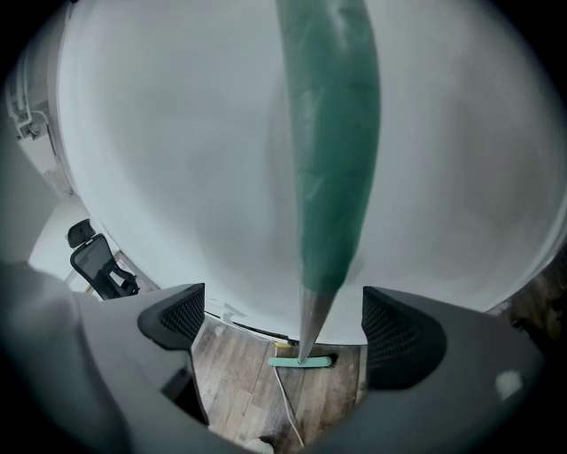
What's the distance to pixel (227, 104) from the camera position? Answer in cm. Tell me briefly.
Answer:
About 7 cm from the camera.
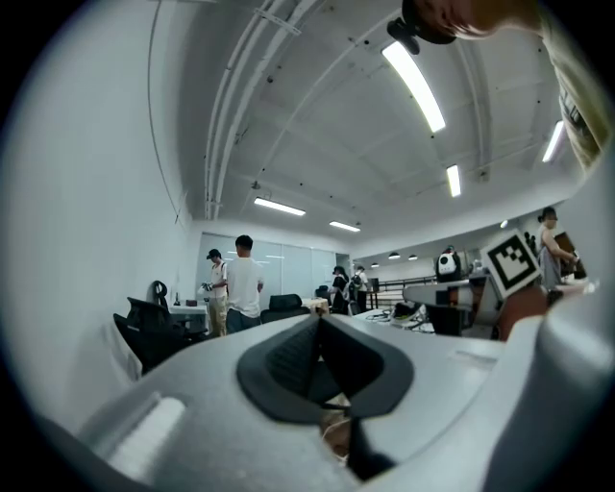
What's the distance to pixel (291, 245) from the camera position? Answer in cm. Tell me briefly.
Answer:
About 472 cm from the camera.
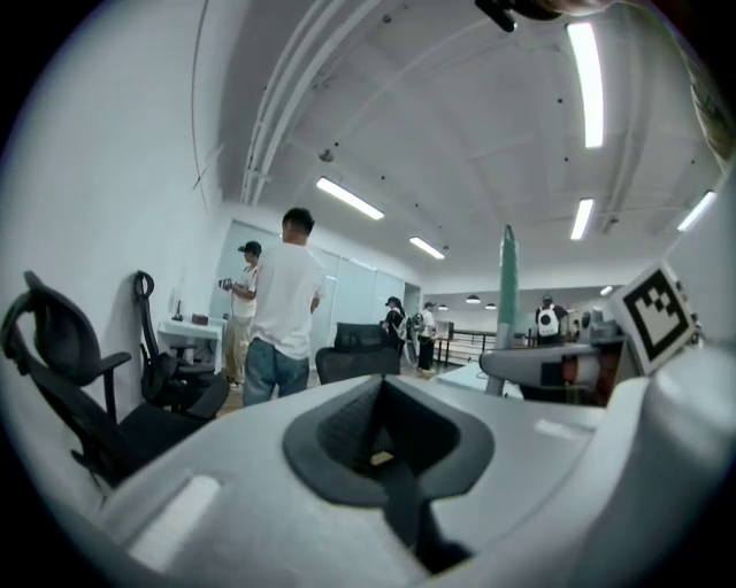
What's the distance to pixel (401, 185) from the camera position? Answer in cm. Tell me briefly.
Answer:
About 330 cm from the camera.
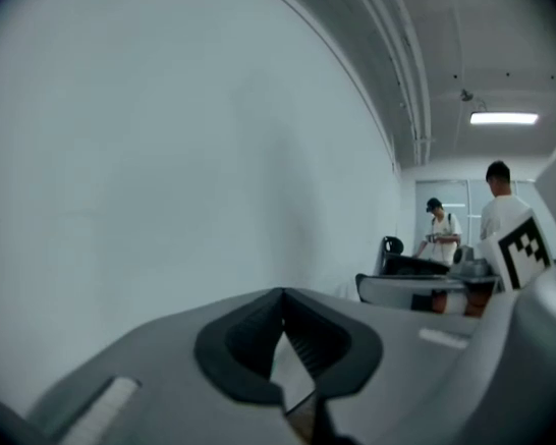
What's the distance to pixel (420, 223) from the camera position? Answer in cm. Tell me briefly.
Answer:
About 242 cm from the camera.
